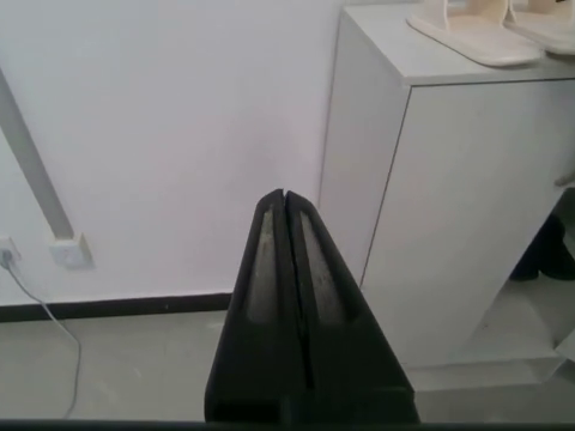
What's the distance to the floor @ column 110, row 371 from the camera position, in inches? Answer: 32.0
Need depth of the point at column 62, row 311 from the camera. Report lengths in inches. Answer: 34.1
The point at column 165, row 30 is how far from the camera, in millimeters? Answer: 547
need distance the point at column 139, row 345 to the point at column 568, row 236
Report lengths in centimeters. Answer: 88.6
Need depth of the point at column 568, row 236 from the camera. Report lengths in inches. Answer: 29.8
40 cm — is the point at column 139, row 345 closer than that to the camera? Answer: no
